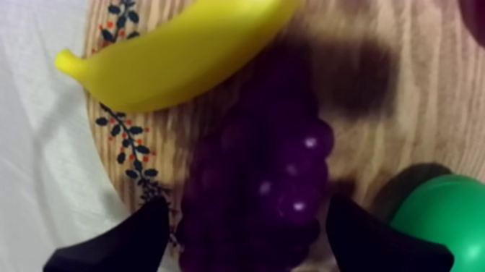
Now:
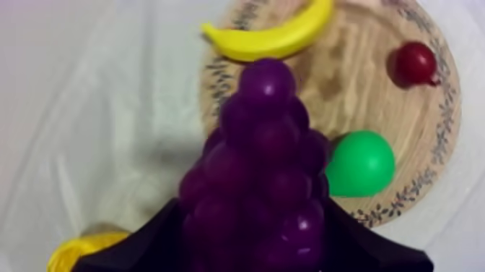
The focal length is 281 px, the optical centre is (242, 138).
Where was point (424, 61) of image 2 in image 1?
out of view
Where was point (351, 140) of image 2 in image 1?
[433, 219]
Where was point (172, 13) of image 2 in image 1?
[25, 46]
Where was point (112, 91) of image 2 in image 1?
[21, 190]
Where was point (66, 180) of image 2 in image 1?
out of view
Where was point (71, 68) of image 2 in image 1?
out of view
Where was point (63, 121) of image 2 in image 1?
out of view
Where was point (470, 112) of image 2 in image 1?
out of view
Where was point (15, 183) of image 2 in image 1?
out of view
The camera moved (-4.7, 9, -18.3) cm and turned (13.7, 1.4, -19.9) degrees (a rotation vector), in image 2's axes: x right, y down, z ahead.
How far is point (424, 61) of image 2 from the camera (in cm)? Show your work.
Same point in image 1: out of view, so can't triangulate
Depth ≈ 26.7 cm
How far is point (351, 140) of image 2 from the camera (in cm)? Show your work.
Same point in image 1: (433, 219)
Lens distortion: too large to triangulate
Depth ≈ 27.8 cm
